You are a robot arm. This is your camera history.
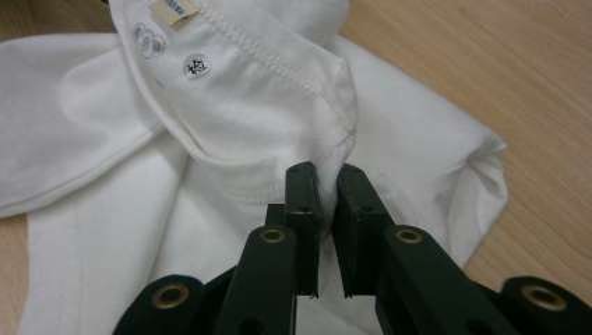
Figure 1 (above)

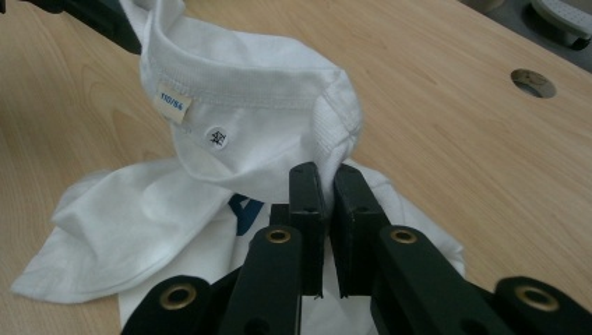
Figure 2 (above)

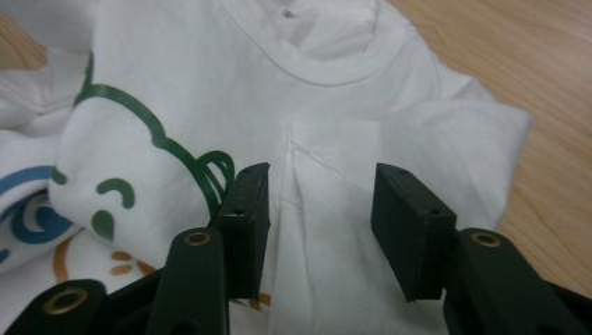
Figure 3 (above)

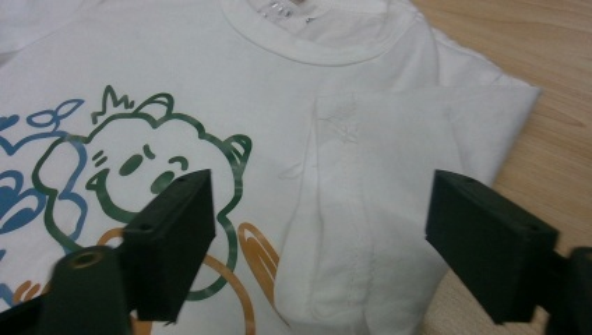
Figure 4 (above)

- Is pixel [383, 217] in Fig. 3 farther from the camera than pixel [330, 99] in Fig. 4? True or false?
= false
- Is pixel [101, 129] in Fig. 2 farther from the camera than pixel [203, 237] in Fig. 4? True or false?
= true
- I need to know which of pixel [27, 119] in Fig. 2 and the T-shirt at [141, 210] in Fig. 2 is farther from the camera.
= pixel [27, 119] in Fig. 2
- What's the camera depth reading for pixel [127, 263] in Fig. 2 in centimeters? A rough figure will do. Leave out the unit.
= 18
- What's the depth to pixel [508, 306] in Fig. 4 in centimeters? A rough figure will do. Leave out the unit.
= 6
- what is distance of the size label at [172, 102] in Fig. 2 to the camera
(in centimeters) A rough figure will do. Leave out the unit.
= 13
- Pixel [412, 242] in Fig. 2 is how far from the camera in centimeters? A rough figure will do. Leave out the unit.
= 7
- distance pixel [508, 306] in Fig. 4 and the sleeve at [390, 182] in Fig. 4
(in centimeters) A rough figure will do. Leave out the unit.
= 8
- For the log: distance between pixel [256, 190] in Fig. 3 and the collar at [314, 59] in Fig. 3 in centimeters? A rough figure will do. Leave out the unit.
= 9
